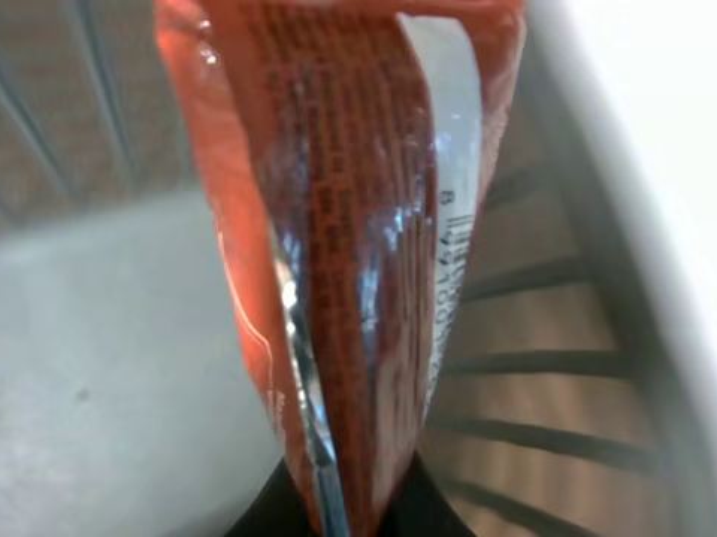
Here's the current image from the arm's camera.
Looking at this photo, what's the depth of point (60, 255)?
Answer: 32.9 cm
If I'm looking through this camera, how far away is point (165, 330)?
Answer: 34.8 cm
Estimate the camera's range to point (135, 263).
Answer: 34.9 cm
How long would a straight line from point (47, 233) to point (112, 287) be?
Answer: 5.5 cm
